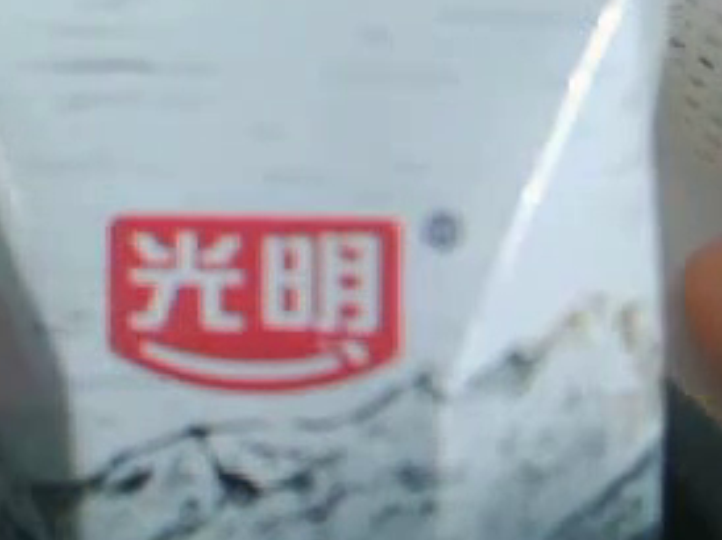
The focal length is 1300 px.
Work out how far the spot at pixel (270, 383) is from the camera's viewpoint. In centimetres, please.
7.8 centimetres
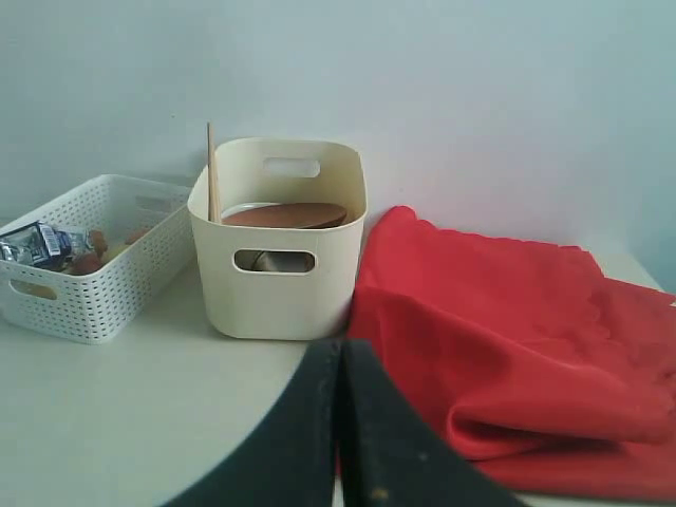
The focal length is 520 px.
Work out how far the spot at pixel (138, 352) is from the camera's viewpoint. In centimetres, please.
52.6 centimetres
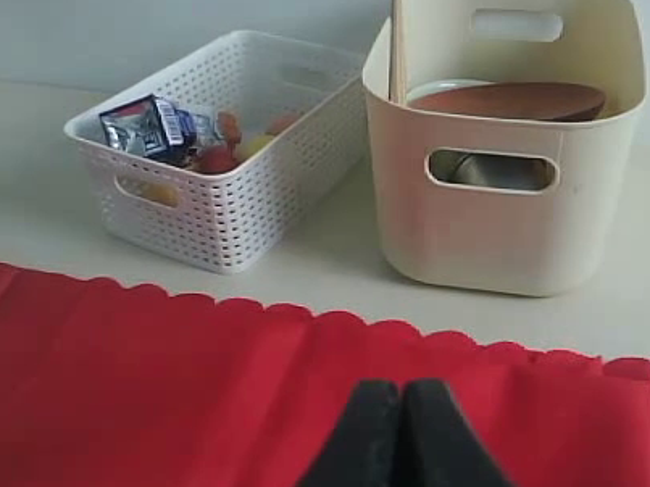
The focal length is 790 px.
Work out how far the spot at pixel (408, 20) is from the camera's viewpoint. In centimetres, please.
62.7 centimetres
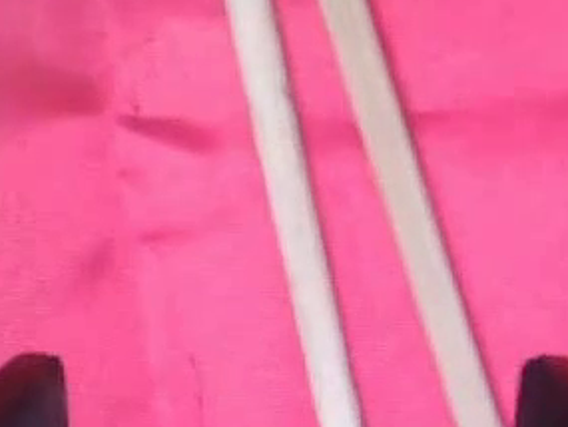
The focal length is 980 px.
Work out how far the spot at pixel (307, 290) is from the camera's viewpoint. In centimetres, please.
16.9 centimetres
